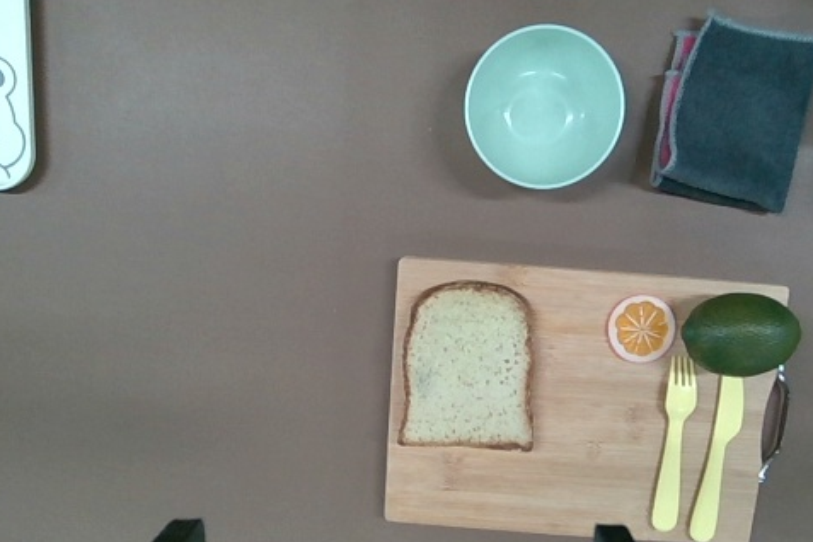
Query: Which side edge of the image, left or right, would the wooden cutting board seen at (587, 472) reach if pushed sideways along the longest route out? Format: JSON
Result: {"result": "left"}
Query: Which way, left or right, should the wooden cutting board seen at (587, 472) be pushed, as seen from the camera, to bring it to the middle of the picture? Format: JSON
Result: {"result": "left"}
